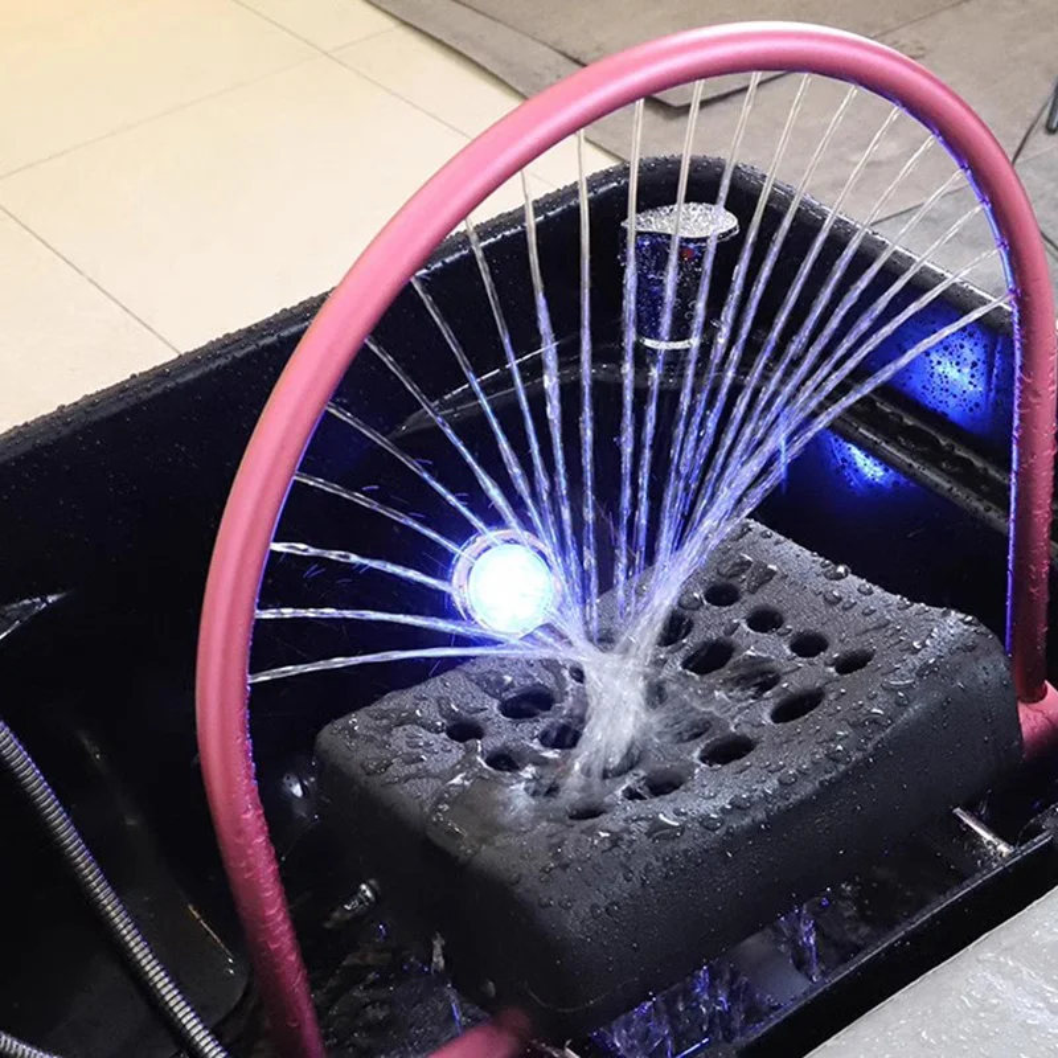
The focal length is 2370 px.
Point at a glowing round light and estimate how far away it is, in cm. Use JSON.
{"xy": [504, 583], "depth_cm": 111.4}
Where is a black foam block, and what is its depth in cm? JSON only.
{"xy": [693, 803], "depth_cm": 98.7}
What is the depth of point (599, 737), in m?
1.037
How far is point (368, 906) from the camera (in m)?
1.218
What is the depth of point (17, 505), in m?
1.112
